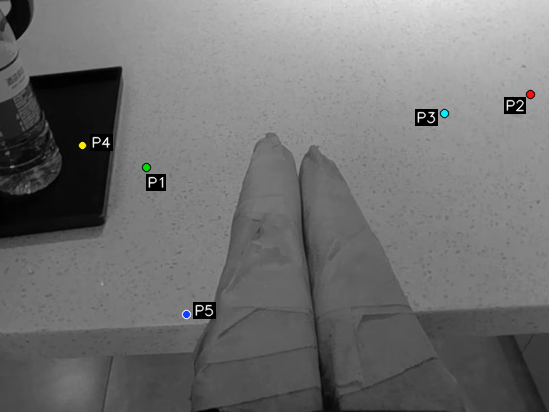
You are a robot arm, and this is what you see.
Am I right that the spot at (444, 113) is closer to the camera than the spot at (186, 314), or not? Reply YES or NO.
NO.
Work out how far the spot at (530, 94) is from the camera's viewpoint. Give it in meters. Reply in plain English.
The z-distance from the camera to the spot at (530, 94) is 0.543 m.
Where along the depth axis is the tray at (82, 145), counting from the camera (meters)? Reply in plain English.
The tray at (82, 145) has a depth from the camera of 0.490 m.
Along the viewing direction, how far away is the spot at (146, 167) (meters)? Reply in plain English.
The camera sees the spot at (146, 167) at a depth of 0.469 m.
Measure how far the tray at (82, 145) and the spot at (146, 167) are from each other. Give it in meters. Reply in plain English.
The estimated distance from the spot at (146, 167) to the tray at (82, 145) is 0.077 m.
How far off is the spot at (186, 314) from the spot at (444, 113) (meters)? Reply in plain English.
From the spot at (444, 113) to the spot at (186, 314) it is 0.337 m.
